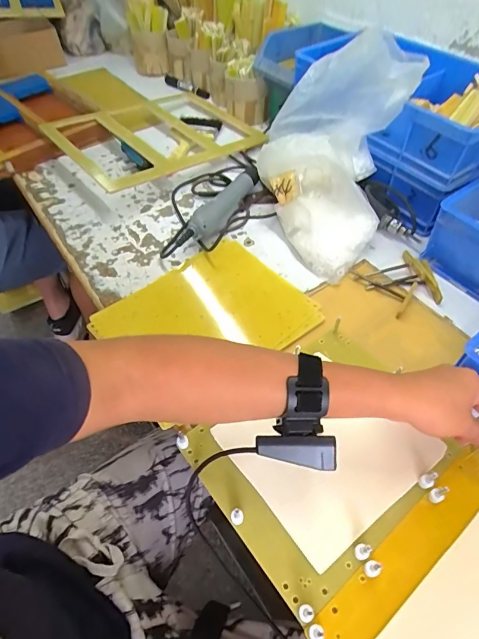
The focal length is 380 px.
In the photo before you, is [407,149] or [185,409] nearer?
[185,409]

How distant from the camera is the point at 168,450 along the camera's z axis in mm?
543

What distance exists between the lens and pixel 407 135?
544 mm

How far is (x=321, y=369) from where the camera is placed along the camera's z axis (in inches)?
12.89

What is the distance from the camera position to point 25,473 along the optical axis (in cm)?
110.5

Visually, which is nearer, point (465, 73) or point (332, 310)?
point (332, 310)

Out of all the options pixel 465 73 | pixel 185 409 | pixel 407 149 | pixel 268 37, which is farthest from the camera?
pixel 268 37

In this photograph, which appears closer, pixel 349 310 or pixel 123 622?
pixel 123 622

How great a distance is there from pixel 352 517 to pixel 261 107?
0.788 meters

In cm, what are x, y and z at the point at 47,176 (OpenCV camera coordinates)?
(-35.6, -26.6, 70.9)

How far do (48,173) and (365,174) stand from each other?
567 mm

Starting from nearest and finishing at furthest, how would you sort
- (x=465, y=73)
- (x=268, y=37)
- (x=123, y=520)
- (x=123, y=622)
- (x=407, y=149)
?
(x=123, y=622) → (x=123, y=520) → (x=407, y=149) → (x=465, y=73) → (x=268, y=37)

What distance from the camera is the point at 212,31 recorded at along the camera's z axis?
874 millimetres

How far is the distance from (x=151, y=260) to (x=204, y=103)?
59.6 cm

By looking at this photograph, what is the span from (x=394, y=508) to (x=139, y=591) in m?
0.294

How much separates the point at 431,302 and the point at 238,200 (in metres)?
0.337

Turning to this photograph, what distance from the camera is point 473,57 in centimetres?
60.1

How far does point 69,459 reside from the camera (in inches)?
44.44

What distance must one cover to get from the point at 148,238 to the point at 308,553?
47.5 centimetres

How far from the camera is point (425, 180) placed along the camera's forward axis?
1.832 ft

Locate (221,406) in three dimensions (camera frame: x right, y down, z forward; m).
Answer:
(-0.015, 0.074, 0.325)

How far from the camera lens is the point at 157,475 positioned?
20.35 inches

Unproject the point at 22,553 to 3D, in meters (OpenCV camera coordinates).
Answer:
(-0.241, 0.260, 0.424)
